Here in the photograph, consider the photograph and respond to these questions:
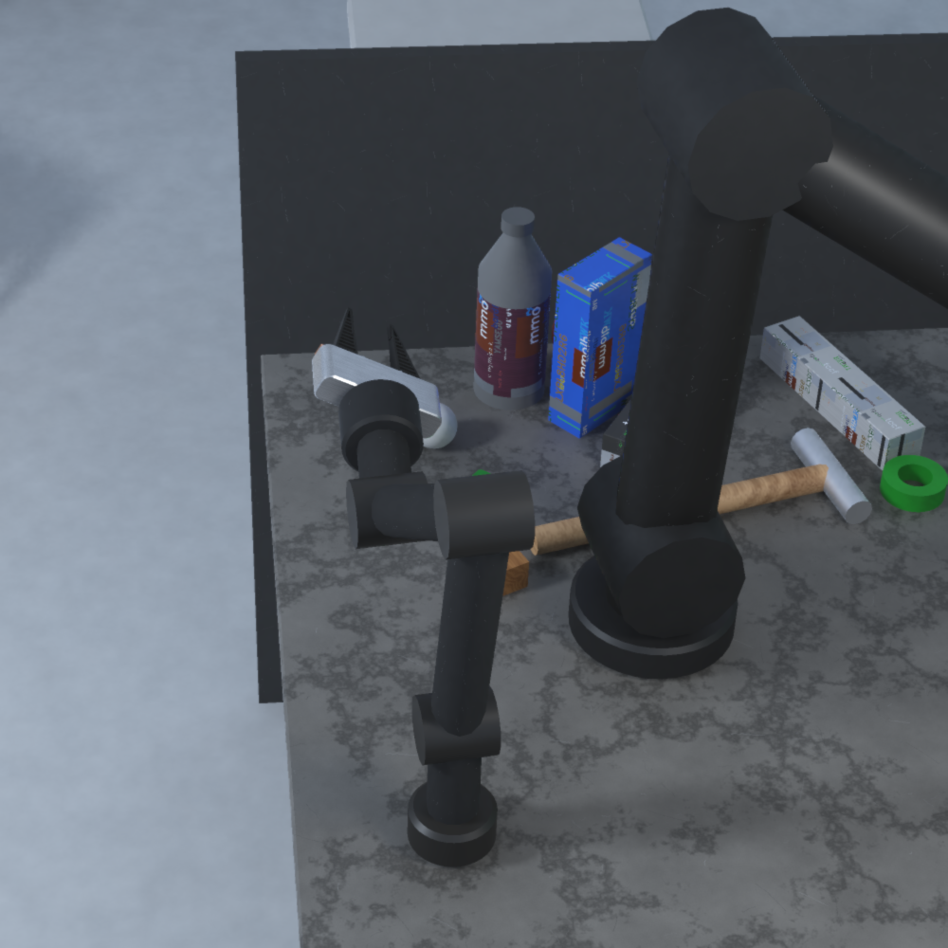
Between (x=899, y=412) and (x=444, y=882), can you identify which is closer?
(x=444, y=882)

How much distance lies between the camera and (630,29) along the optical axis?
3.431 m

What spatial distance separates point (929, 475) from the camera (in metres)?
2.143

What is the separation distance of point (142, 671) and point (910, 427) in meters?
1.235

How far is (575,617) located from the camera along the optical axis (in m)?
1.962

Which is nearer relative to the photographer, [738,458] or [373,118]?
[738,458]

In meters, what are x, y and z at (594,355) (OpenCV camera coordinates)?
(0.110, -0.108, 2.140)

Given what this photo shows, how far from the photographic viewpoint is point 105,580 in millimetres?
3156

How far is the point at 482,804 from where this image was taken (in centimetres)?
178.6

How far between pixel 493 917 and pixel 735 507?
51.5 cm

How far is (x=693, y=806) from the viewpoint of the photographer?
1839mm

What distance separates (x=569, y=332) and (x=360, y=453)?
15.65 inches

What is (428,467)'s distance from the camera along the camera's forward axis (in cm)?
215.1

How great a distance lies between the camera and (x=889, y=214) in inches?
66.01

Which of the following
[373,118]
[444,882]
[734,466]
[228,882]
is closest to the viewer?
[444,882]

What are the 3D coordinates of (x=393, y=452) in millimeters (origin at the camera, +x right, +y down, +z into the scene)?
(-61, -16, 1777)

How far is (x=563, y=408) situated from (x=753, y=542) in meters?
0.229
